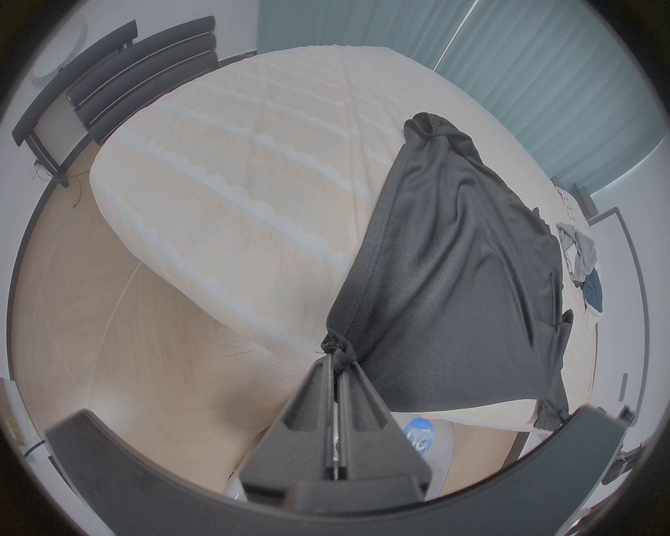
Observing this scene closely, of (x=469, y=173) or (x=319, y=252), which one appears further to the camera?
(x=469, y=173)

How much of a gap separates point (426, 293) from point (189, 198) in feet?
0.755

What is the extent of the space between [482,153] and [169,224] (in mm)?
581

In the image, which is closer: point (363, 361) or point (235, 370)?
point (363, 361)

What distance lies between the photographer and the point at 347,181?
173 millimetres

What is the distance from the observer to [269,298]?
0.430 ft

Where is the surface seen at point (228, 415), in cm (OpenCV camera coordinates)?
(-32.2, 45.0, 40.4)

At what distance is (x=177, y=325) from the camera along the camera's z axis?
1.411 ft

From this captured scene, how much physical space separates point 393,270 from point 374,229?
37 mm

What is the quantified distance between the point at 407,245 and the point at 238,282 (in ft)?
0.469

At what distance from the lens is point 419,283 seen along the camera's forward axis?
14.5cm

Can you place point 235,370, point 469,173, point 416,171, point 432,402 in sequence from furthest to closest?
point 235,370 > point 469,173 > point 416,171 > point 432,402

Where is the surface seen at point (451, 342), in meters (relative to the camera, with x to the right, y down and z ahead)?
(0.109, 0.069, 0.141)

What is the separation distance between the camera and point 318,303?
0.449 ft

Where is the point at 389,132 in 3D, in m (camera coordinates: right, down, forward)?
(0.082, -0.199, 0.221)

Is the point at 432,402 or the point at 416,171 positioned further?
the point at 416,171

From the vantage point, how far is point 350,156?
184mm

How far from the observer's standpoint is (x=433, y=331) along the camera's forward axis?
140 millimetres

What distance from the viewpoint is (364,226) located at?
0.159 metres

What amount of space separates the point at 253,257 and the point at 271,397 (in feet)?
1.663

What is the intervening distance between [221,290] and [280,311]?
1.99 inches

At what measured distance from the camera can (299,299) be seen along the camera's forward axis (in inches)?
5.30

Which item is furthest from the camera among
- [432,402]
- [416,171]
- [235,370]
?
[235,370]
